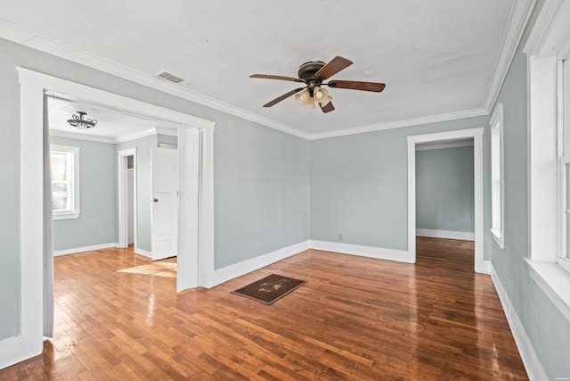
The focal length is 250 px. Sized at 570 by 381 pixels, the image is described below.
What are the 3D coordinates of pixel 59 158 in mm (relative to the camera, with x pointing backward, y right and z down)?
(-5426, -4824, -685)

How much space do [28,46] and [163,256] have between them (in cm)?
385

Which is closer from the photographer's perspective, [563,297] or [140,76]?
[563,297]

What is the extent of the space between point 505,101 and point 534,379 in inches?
95.3

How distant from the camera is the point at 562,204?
158 cm

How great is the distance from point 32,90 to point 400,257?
5312 millimetres

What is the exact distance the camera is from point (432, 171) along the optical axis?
736 cm

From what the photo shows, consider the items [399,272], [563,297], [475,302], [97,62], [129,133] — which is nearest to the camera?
[563,297]

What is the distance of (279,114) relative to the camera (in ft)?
13.8

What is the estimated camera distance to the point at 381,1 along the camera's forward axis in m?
1.71

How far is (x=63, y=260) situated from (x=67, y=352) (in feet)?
12.0

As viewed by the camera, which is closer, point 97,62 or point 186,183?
point 97,62

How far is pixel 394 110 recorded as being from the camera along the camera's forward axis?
4016 millimetres

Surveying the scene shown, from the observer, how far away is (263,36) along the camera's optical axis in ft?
6.88

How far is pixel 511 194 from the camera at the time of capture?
233cm

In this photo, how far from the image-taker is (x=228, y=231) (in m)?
3.83

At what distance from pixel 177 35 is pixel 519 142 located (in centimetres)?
290

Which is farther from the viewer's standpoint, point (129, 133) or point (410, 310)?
point (129, 133)

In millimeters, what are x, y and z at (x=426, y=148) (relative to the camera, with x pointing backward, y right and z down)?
(-7352, 4087, -1212)

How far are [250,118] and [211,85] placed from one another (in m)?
1.17

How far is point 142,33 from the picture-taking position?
2.06 meters

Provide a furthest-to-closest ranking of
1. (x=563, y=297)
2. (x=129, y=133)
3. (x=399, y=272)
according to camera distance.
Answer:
(x=129, y=133) → (x=399, y=272) → (x=563, y=297)

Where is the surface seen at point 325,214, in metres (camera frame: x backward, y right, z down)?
(-5.59, 0.89, 0.53)
